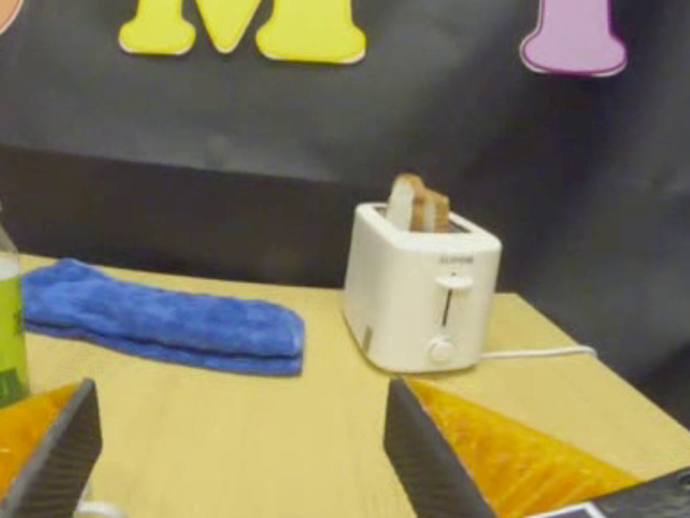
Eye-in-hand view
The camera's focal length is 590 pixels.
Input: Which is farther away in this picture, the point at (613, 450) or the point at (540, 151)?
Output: The point at (540, 151).
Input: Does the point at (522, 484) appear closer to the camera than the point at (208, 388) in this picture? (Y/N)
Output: Y.
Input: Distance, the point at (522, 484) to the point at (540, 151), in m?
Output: 0.706 meters.
